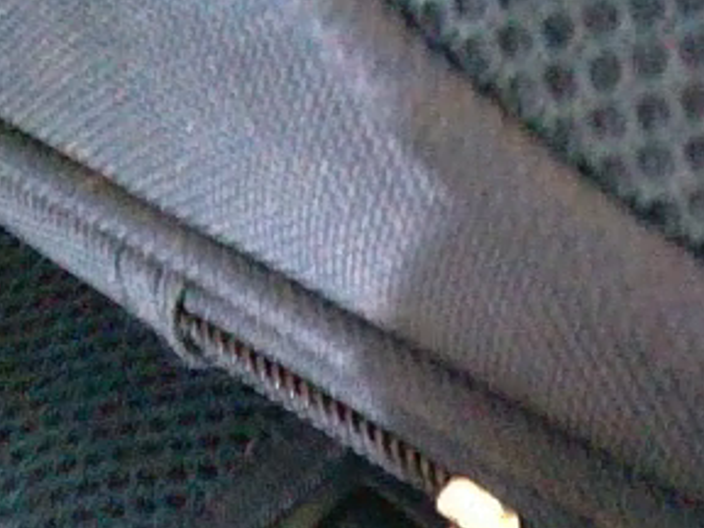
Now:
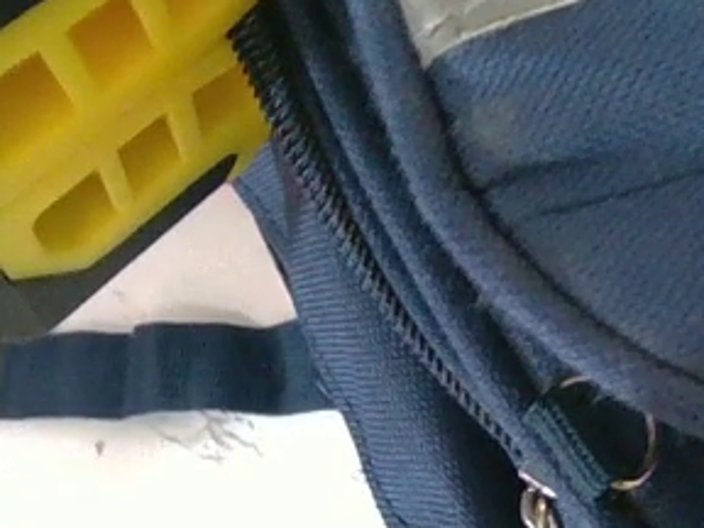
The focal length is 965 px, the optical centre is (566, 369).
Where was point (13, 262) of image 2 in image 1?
out of view
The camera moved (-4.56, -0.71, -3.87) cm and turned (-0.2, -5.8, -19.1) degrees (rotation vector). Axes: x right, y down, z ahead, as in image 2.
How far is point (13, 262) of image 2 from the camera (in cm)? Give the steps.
In image 1: out of view, so can't triangulate
Estimated depth ≈ 10.4 cm
